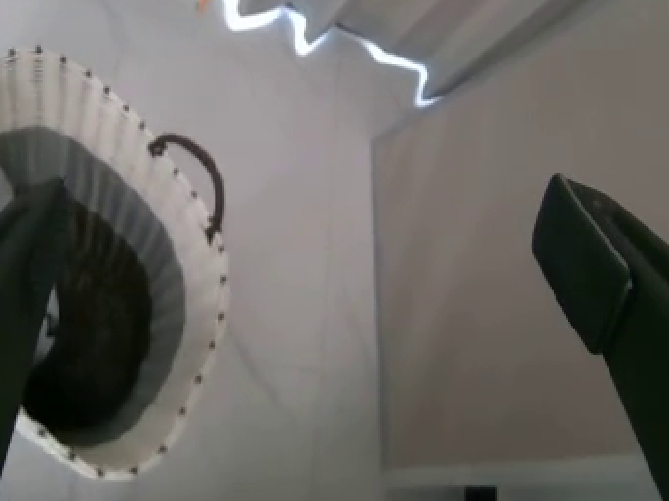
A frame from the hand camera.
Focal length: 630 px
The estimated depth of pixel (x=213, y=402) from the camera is 1.189 metres.
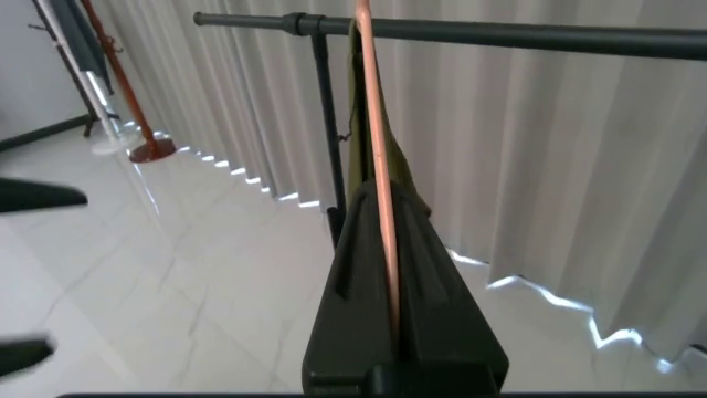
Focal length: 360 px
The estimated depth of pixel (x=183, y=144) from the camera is 2.874 metres.
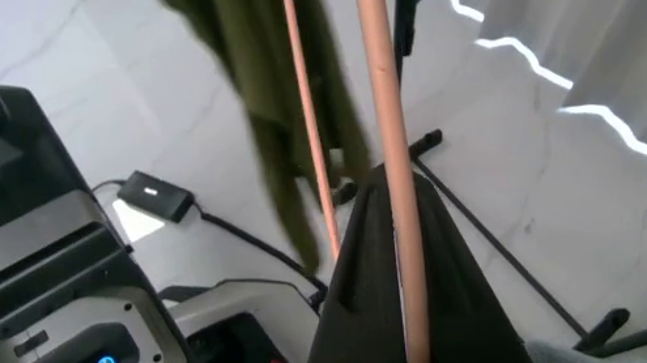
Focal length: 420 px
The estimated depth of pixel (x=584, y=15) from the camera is 1.255 metres.
